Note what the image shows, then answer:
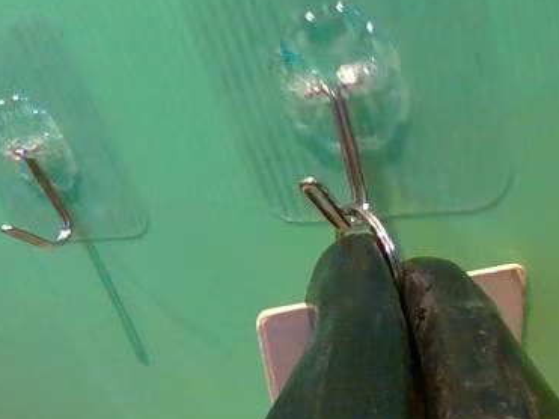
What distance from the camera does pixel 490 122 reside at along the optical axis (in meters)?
0.107

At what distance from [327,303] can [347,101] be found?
5.2cm

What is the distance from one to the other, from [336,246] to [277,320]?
0.058 feet

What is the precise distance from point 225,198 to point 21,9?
0.058m

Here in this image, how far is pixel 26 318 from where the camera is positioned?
210mm

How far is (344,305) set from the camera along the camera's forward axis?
0.250ft

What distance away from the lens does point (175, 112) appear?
13.5 cm

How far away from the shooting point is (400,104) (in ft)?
0.373

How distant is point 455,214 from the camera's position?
0.387ft

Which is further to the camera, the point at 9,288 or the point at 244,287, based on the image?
the point at 9,288

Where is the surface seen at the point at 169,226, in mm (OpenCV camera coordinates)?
(-26, 4, 152)

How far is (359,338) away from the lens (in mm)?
69

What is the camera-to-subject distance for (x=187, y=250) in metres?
0.154

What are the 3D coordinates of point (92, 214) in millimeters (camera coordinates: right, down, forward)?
(-47, 2, 164)

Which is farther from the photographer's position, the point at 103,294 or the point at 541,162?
the point at 103,294

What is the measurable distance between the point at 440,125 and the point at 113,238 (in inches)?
3.64

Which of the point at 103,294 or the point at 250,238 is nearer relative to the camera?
the point at 250,238
